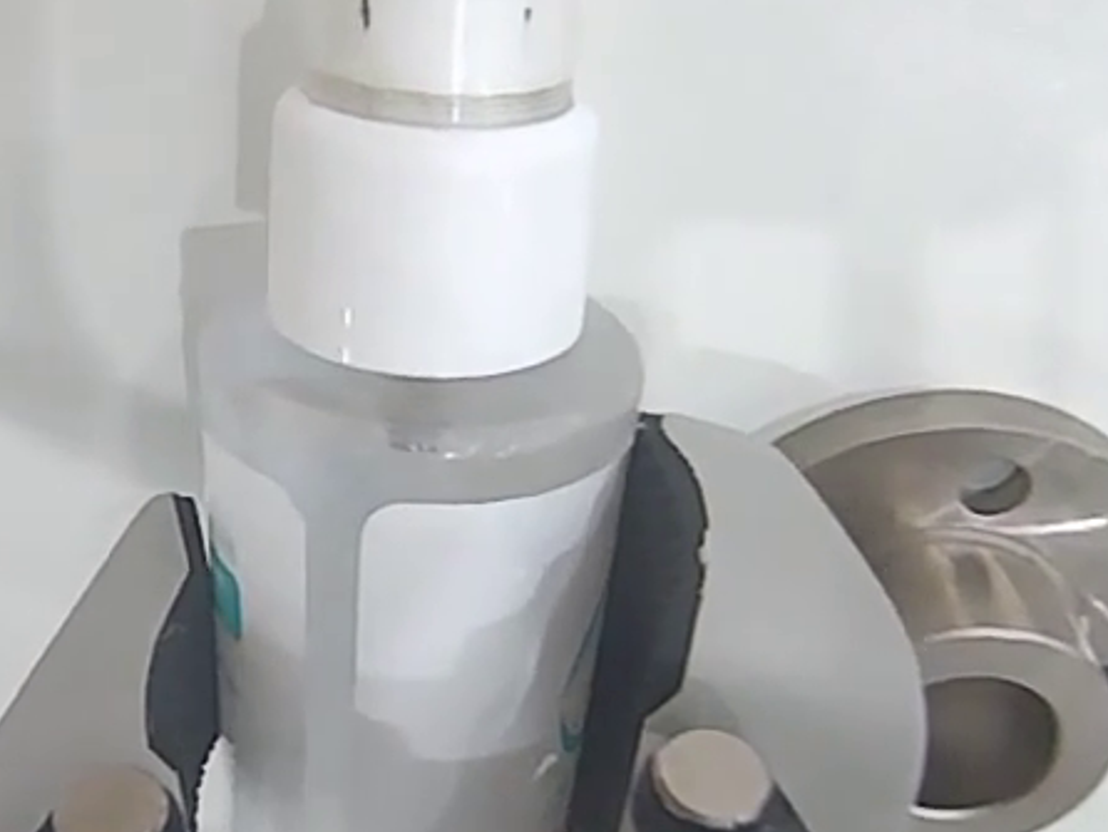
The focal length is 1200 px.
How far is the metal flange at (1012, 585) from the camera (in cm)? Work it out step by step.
Real span ≈ 4.4 cm
Edges: (947, 389), (1084, 799)
Span in the image = √((1084 - 947)² + (799 - 389)²) = 432 px
Distance from the camera = focal length × real span / span in the image = 1200 × 4.4 / 432 = 12.2 cm
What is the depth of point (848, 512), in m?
0.121
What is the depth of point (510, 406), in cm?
9.7
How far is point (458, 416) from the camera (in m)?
0.096
